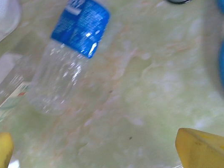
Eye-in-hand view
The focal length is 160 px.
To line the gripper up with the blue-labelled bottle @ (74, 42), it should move 22 millimetres to the left and 21 millimetres up.
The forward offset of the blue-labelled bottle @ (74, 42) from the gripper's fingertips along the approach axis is 136 millimetres.
